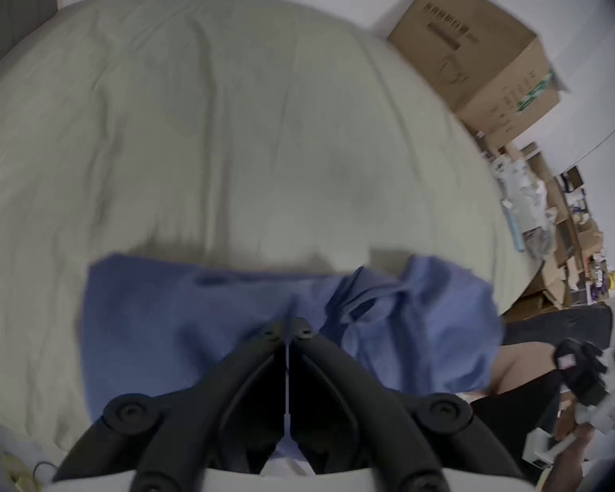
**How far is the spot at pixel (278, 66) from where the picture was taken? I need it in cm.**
27.8 cm

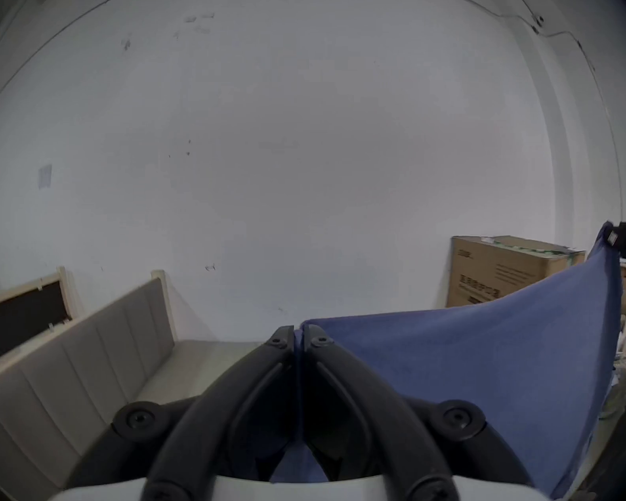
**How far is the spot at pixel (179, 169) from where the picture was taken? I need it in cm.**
89.8 cm

